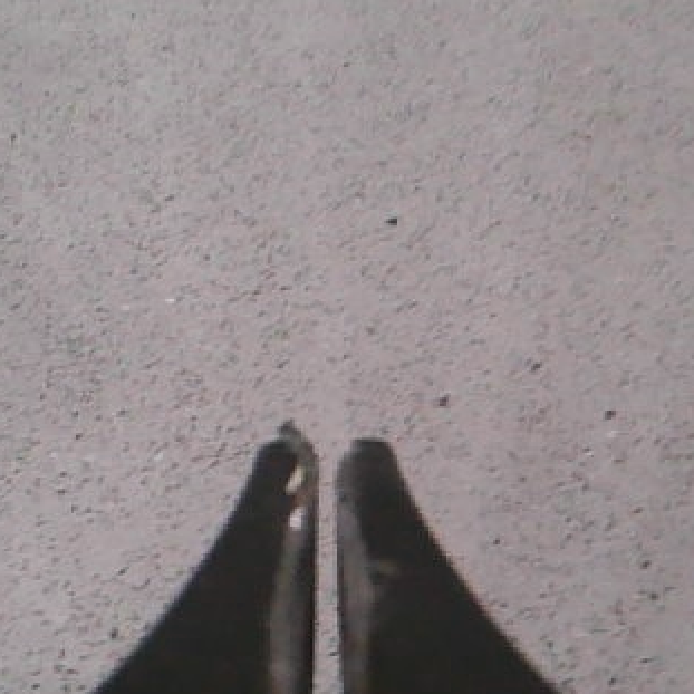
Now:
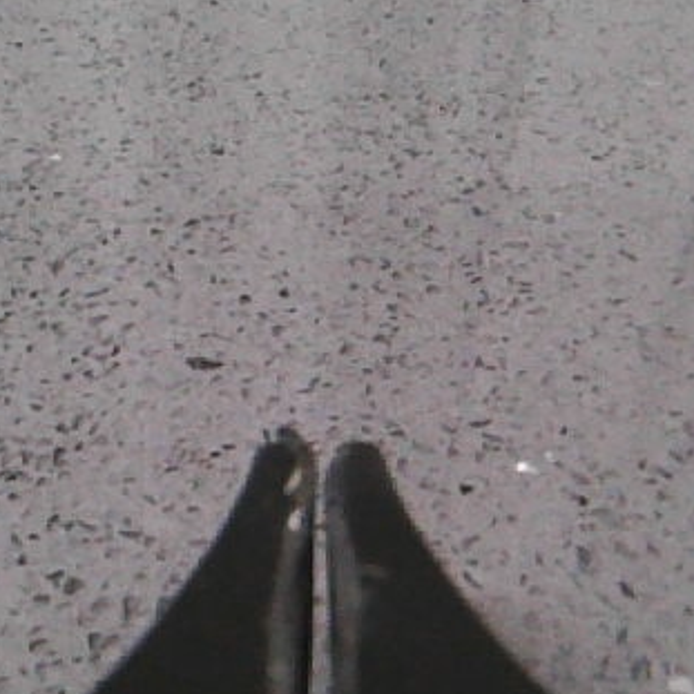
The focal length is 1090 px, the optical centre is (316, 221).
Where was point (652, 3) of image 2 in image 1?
out of view
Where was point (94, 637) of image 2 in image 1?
out of view
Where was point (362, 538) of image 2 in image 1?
on the gripper
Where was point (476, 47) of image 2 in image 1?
out of view
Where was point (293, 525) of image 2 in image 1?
on the gripper
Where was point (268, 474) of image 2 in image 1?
on the gripper
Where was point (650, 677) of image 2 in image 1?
out of view
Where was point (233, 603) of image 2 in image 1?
on the gripper
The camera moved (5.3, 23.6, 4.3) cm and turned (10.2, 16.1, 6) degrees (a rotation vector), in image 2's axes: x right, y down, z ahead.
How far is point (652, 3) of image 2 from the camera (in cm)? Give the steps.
Same point in image 1: out of view, so can't triangulate
Estimated depth ≈ 31.6 cm
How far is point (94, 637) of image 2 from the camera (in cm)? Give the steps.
Same point in image 1: out of view, so can't triangulate
Estimated depth ≈ 15.0 cm
